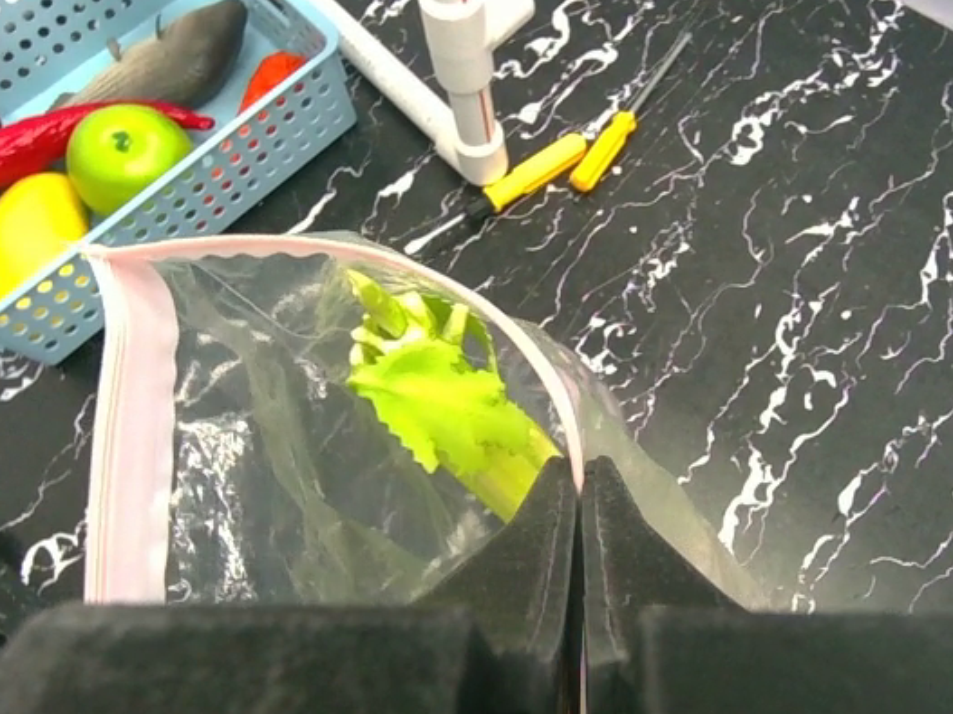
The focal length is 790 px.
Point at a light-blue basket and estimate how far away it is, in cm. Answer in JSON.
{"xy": [9, 46], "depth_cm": 53.8}
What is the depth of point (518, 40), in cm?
59.7
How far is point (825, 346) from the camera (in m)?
0.519
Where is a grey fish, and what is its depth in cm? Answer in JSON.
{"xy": [169, 69], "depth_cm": 54.0}
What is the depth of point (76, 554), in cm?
47.7
